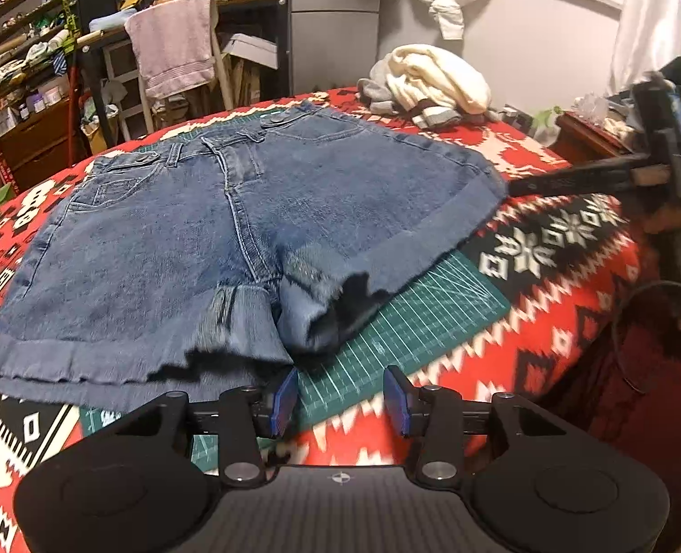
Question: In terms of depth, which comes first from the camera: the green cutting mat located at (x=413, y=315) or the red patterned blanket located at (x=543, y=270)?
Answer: green cutting mat

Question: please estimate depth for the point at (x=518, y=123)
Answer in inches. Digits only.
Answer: 45.3

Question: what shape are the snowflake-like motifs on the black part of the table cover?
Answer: pointed, star-like shapes

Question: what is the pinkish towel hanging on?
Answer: it's draped over a chair behind the table.

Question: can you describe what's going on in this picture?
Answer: a pair of denim shorts is spread out on a table with a red, black and white patterned cover, with a gripper's two jaws in the foreground. another dark robotic-looking device reaches in from the right and seems to be at the edge of the shorts. behind the table there's a cluttered room with shelves, a chair and a bundle of fabric.

